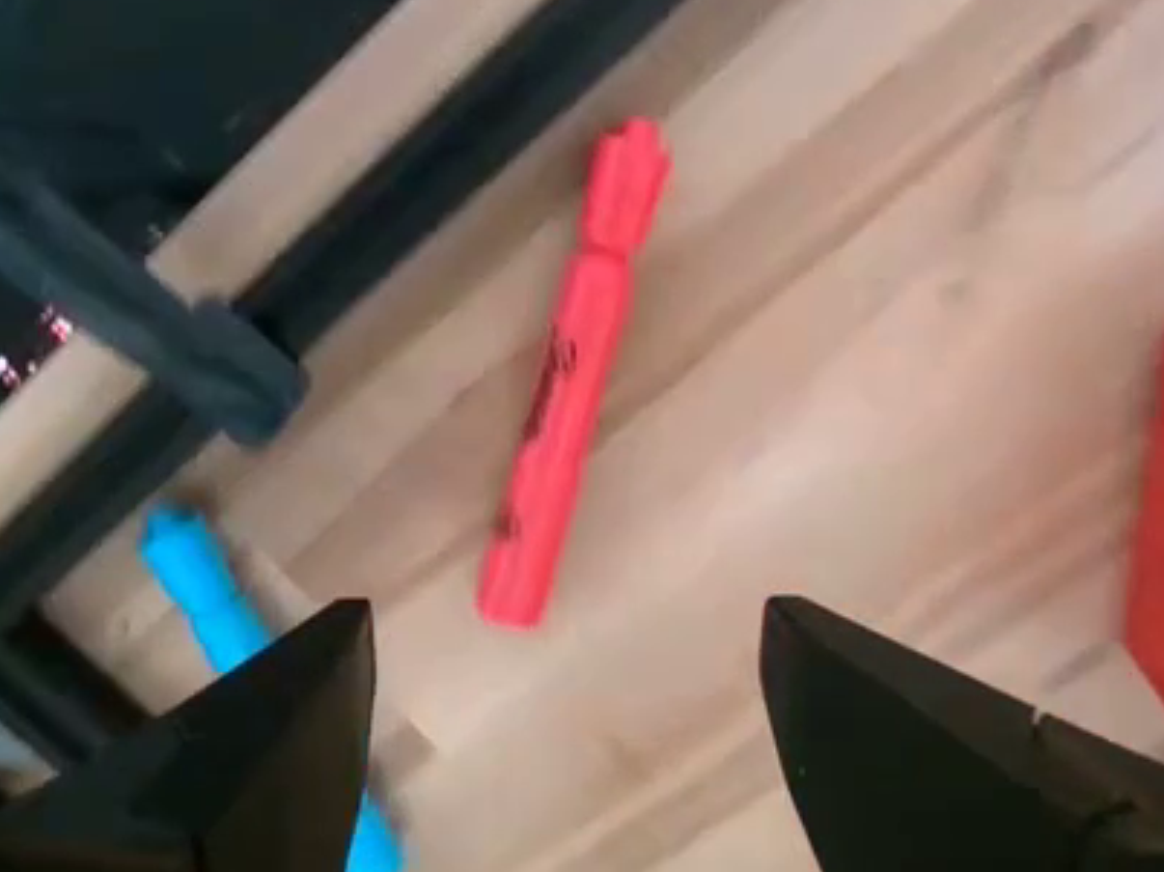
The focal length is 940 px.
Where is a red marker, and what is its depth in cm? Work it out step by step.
Location: (571, 375)
Edge pixels: (501, 624), (642, 119)
Apparent span = √((642 − 501)² + (624 − 119)²) = 524 px
True span ≈ 12.5 cm
Distance = focal length × true span / apparent span = 940 × 12.5 / 524 = 22.4 cm
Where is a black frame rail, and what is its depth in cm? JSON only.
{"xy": [340, 273], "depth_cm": 21.5}
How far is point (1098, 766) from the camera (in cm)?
6.6
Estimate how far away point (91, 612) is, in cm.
25.9
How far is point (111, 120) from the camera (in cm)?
23.6
